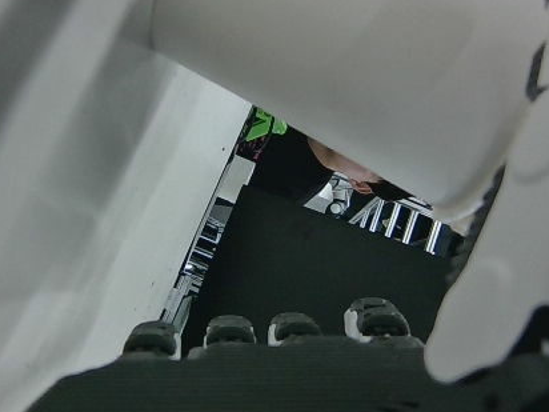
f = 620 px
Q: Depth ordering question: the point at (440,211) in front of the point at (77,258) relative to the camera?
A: yes
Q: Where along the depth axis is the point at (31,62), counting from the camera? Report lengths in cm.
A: 11.5
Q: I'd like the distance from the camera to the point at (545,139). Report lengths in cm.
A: 8.3
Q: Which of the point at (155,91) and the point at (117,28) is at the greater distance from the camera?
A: point at (155,91)
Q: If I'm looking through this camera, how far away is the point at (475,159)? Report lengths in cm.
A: 14.9
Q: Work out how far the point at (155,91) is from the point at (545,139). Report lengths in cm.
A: 15.7
